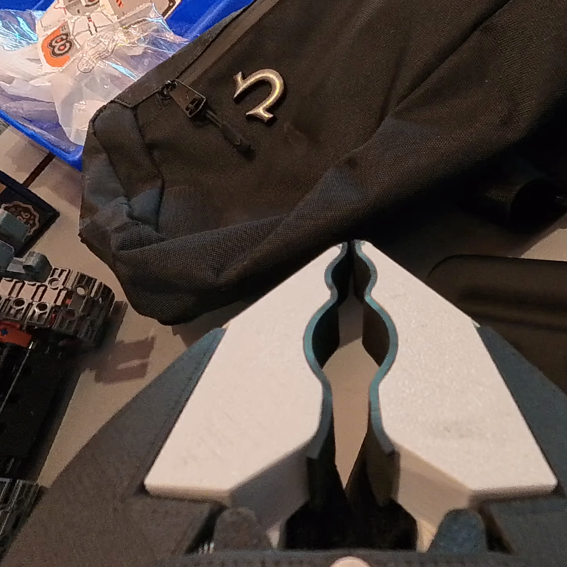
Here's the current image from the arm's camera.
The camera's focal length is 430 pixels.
- viewer distance to the spot at pixel x=199, y=287: 18 centimetres
- viewer distance to the spot at pixel x=545, y=193: 17 centimetres
- viewer distance to the spot at pixel x=201, y=327: 26 centimetres
- viewer distance to the spot at pixel x=456, y=350: 8 centimetres
- viewer distance to the spot at pixel x=495, y=424: 7 centimetres
- viewer distance to the spot at pixel x=551, y=73: 14 centimetres
